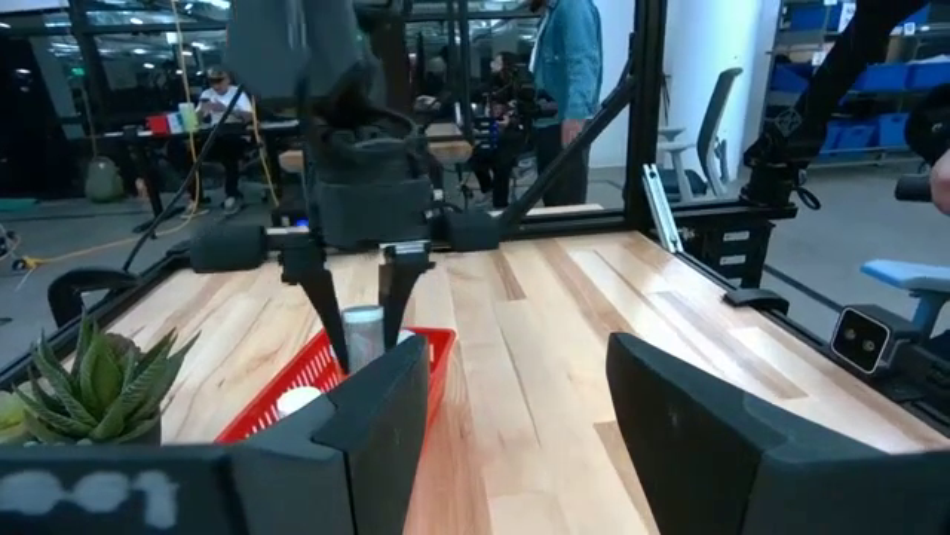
* **measured fingertip distance to the plant @ 89,378 (m):** 0.29
